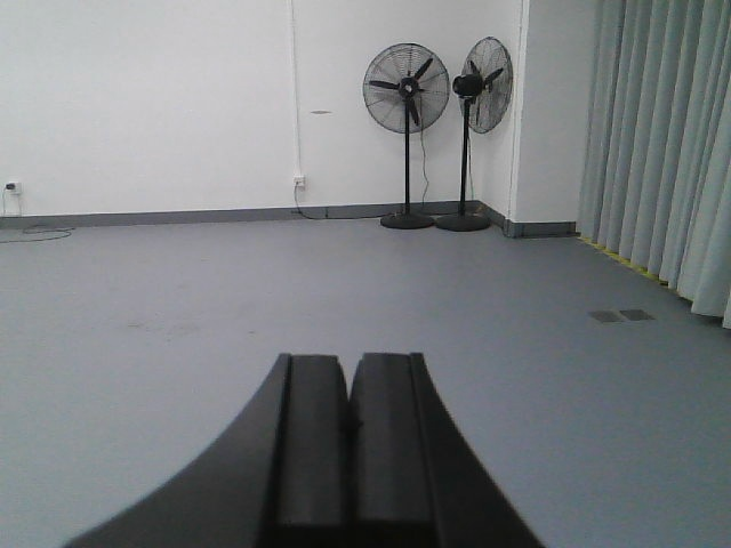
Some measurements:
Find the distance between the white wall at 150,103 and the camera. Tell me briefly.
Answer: It's about 13.3 feet away.
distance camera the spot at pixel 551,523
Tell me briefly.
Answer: 4.4 feet from the camera.
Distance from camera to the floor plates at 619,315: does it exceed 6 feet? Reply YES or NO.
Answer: YES
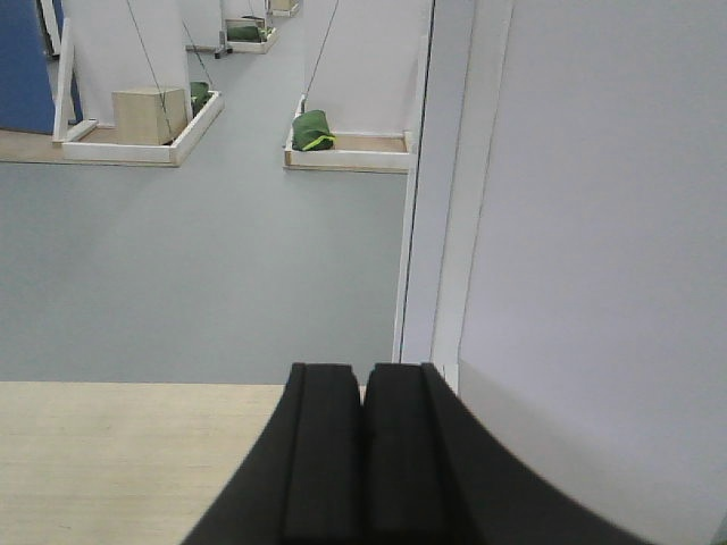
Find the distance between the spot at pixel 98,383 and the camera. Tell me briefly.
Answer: It's about 4.5 feet away.
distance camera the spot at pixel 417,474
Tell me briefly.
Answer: 0.3 feet from the camera.
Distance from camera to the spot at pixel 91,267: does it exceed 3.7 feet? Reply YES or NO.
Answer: YES
